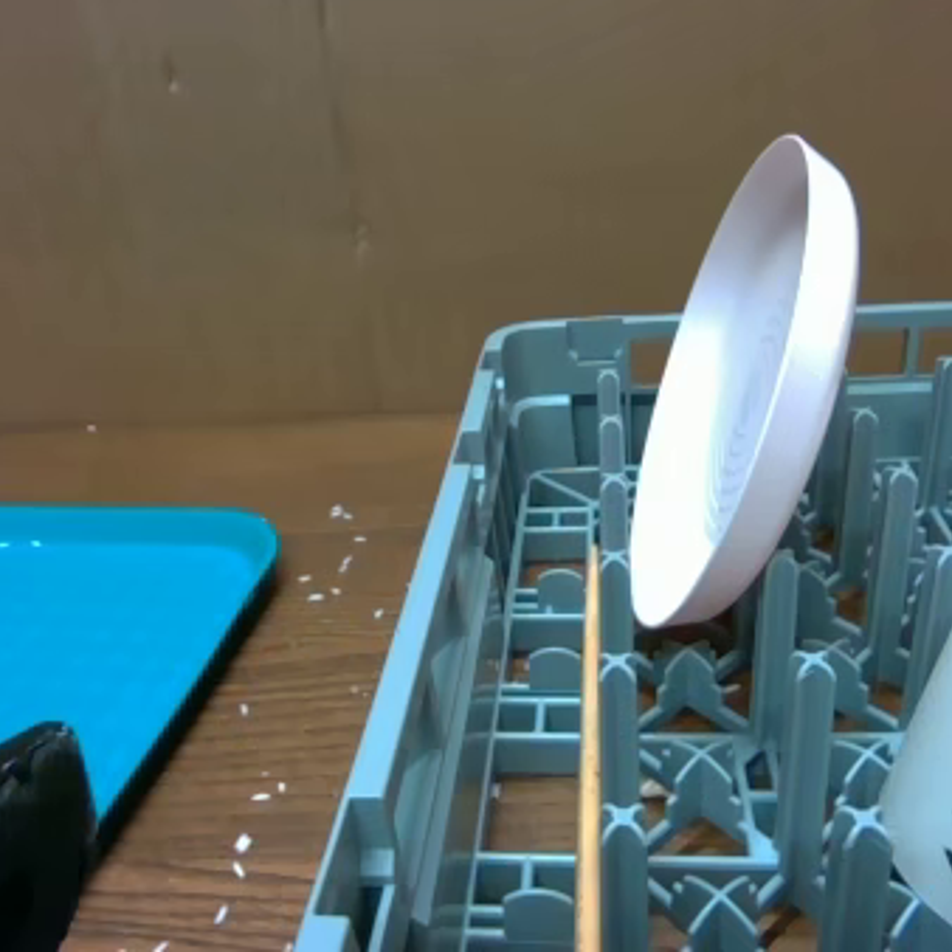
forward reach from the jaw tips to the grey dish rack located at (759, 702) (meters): 0.173
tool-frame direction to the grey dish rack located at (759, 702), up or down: down
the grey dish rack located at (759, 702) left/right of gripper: right
